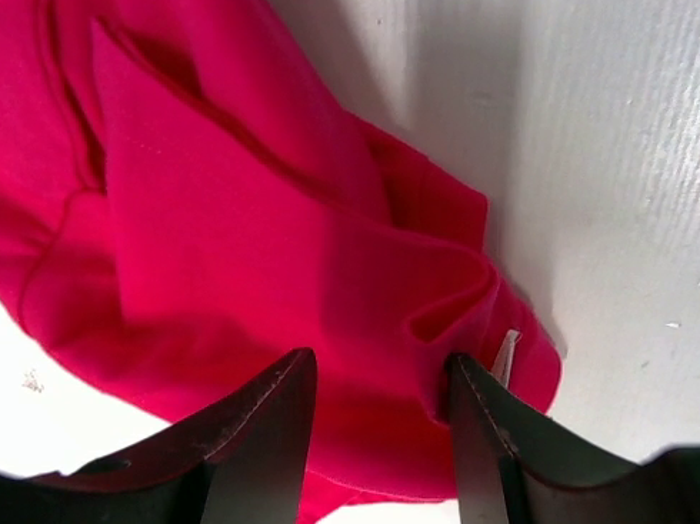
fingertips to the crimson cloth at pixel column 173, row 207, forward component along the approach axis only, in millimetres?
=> about 39 millimetres
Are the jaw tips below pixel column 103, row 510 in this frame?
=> no
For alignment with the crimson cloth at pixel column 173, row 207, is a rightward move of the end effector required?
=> no
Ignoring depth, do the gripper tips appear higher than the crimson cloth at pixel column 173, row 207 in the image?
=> no
